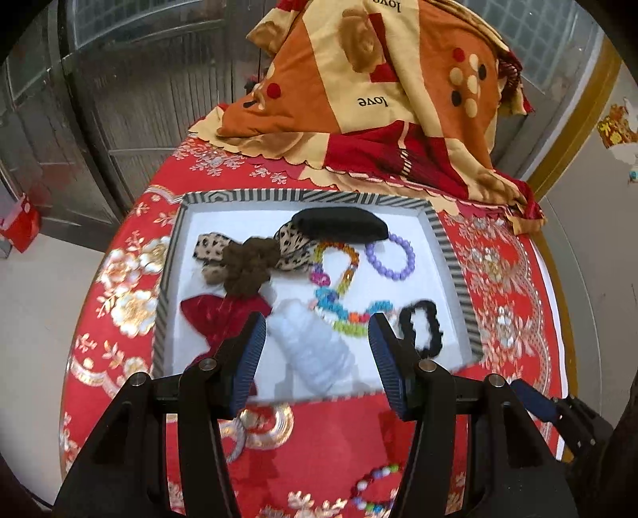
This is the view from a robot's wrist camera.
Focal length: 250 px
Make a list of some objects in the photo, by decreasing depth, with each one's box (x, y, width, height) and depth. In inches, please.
- white tray: [152, 189, 330, 214], 11.6 in
- purple beaded bracelet: [365, 233, 50, 48], 11.3 in
- black hair clip: [291, 207, 98, 36], 10.6 in
- colorful beaded bracelet: [309, 242, 50, 54], 10.4 in
- black hair clip: [398, 300, 45, 59], 9.5 in
- colorful beaded bracelet: [314, 286, 80, 51], 9.5 in
- colorful beaded bracelet: [310, 300, 87, 37], 9.4 in
- brown scrunchie: [221, 237, 59, 60], 8.5 in
- leopard print bow: [193, 222, 123, 75], 8.4 in
- dark red velvet bow: [180, 294, 92, 71], 8.1 in
- white cloth bundle: [267, 299, 87, 96], 7.4 in

